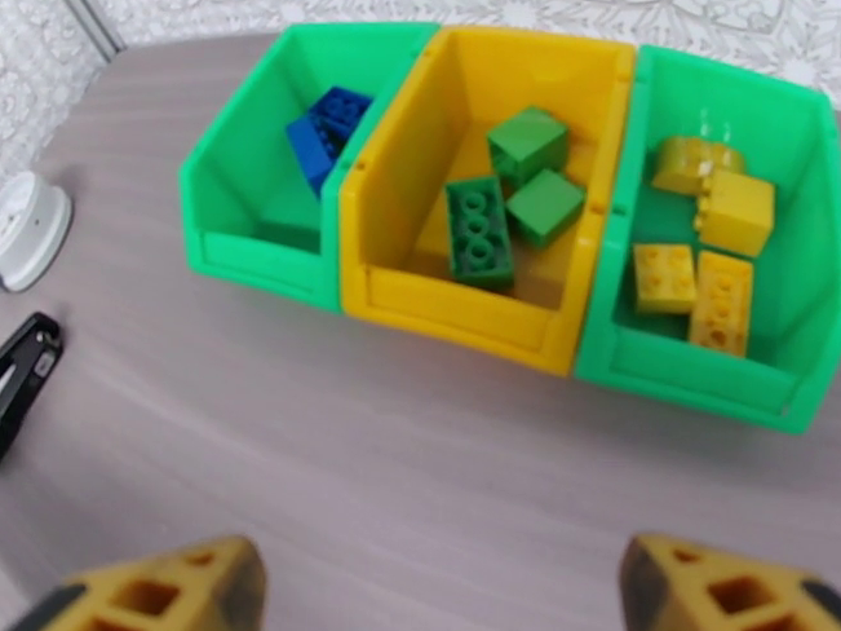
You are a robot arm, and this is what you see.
Toward the adjacent yellow-orange plastic bin at 478,76, the green brick at 547,204 must move in the image in this vertical direction: up.
In the image, the sideways direction away from the blue lego at 314,144 for the gripper is right.
Which way the adjacent yellow-orange plastic bin at 478,76 moves to reach the green plastic bin at 780,122, left or right in the image: right.
Left/right direction to push the green brick at 547,204 to the blue lego at 314,144: left.
